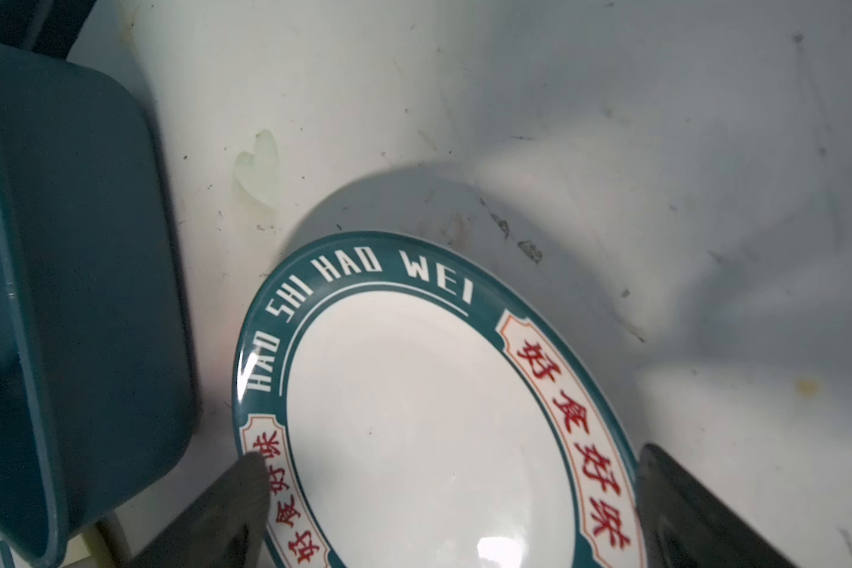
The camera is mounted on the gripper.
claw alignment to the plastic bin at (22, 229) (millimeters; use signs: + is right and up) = (-171, 19)
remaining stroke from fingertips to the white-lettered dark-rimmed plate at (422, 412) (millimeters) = 49
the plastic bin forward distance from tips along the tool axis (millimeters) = 81
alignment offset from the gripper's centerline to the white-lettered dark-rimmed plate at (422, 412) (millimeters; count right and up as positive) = (-9, -40)
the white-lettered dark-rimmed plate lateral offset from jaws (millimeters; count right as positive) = -9
